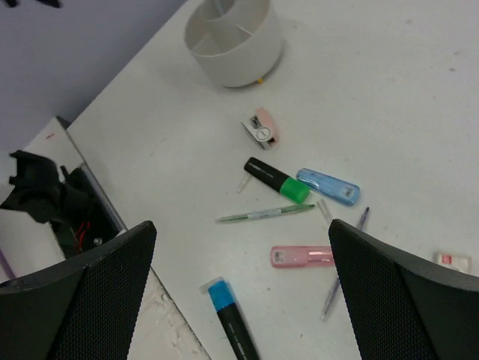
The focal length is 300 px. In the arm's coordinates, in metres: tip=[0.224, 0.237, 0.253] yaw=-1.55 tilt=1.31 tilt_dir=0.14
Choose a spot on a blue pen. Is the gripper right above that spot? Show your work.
Blue pen: at (343, 191)
Spot straight below the gripper: (321, 273)
Error right in the picture ≈ 0.038 m
Error up in the picture ≈ 0.095 m
Picture right, in the arm's axes = (cos(yaw), sin(yaw)) = (cos(-1.55), sin(-1.55)) = (0.021, -1.000)
Picture up, in the arm's axes = (-sin(yaw), cos(yaw)) = (1.000, 0.021)
Move = error right × picture right + error up × picture up = 0.038 × (0.021, -1.000) + 0.095 × (1.000, 0.021) = (0.096, -0.036) m
New position = tip + move = (0.224, 0.237) + (0.096, -0.036) = (0.320, 0.201) m
Distance to move = √(0.096² + (-0.036)²) = 0.103 m
Lined up (within 0.02 m)? 0.103 ≥ 0.02, so no
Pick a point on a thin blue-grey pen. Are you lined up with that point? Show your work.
Thin blue-grey pen: at (363, 219)
Spot straight below the gripper: (321, 273)
Error right in the picture ≈ 0.057 m
Error up in the picture ≈ 0.061 m
Picture right, in the arm's axes = (cos(yaw), sin(yaw)) = (cos(-1.55), sin(-1.55)) = (0.021, -1.000)
Picture up, in the arm's axes = (-sin(yaw), cos(yaw)) = (1.000, 0.021)
Move = error right × picture right + error up × picture up = 0.057 × (0.021, -1.000) + 0.061 × (1.000, 0.021) = (0.062, -0.056) m
New position = tip + move = (0.224, 0.237) + (0.062, -0.056) = (0.286, 0.181) m
Distance to move = √(0.062² + (-0.056)²) = 0.084 m
Lined up (within 0.02 m)? 0.084 ≥ 0.02, so no
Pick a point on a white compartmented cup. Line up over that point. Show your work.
White compartmented cup: at (233, 37)
Spot straight below the gripper: (321, 273)
Error right in the picture ≈ -0.084 m
Error up in the picture ≈ 0.338 m
Picture right, in the arm's axes = (cos(yaw), sin(yaw)) = (cos(-1.55), sin(-1.55)) = (0.021, -1.000)
Picture up, in the arm's axes = (-sin(yaw), cos(yaw)) = (1.000, 0.021)
Move = error right × picture right + error up × picture up = -0.084 × (0.021, -1.000) + 0.338 × (1.000, 0.021) = (0.336, 0.091) m
New position = tip + move = (0.224, 0.237) + (0.336, 0.091) = (0.560, 0.328) m
Distance to move = √(0.336² + 0.091²) = 0.348 m
Already lined up (within 0.02 m)? 0.348 ≥ 0.02, so no
